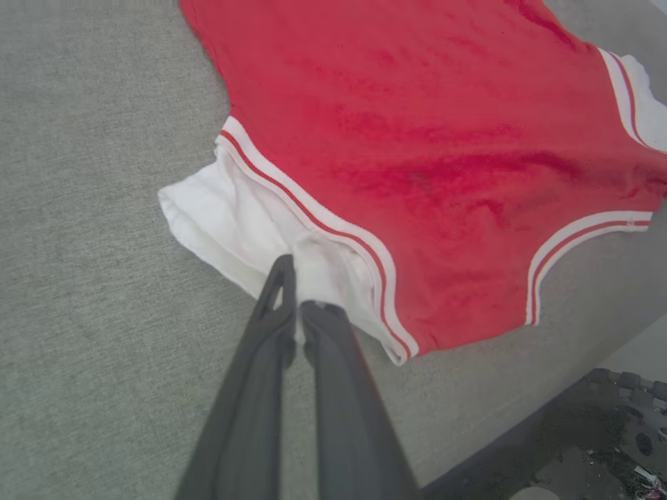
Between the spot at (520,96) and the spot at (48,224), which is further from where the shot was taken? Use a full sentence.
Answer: Looking at the spot at (48,224) and the spot at (520,96), the one further back is the spot at (520,96).
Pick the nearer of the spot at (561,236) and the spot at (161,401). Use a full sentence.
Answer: In the depth comparison of the spot at (561,236) and the spot at (161,401), the closer one is the spot at (161,401).
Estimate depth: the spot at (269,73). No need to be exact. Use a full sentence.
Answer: Looking through the camera, the spot at (269,73) is about 21 cm away.
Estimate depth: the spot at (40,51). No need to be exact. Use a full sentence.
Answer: The spot at (40,51) lies at roughly 19 cm from the camera.
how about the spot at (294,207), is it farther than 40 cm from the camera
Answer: no
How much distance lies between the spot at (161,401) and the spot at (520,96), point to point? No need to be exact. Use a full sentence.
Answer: The distance from the spot at (161,401) to the spot at (520,96) is 31 cm.
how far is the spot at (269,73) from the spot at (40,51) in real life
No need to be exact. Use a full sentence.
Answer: The estimated distance from the spot at (269,73) to the spot at (40,51) is 14 cm.
